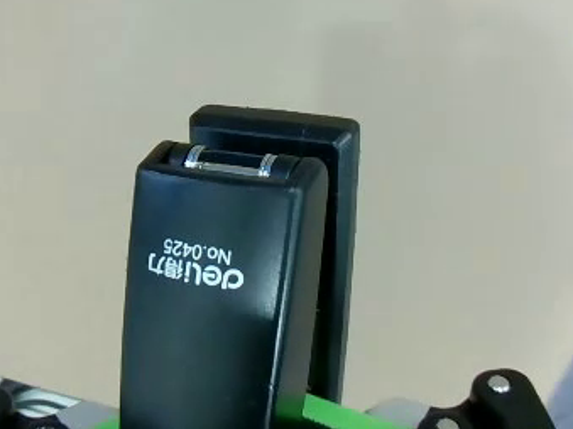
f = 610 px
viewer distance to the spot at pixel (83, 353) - 36 centimeters.
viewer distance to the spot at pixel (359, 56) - 30 centimeters.
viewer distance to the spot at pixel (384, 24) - 30 centimeters.
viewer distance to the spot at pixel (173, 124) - 31 centimeters.
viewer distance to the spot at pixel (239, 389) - 9 centimeters.
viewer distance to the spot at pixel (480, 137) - 32 centimeters.
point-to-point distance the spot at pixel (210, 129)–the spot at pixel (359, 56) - 21 centimeters.
